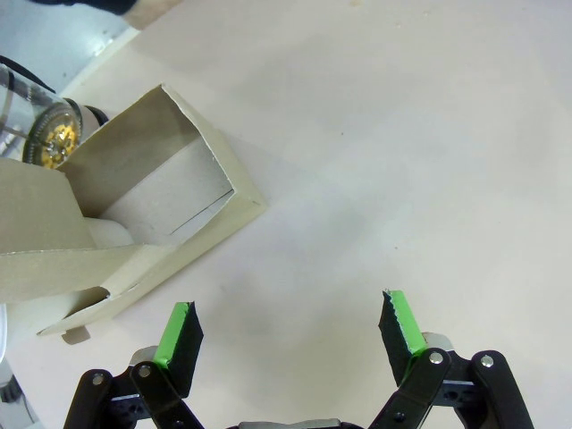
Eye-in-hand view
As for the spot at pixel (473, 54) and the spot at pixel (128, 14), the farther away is the spot at pixel (128, 14).
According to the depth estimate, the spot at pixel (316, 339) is 234 millimetres from the camera.
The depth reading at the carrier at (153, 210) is 259 millimetres.
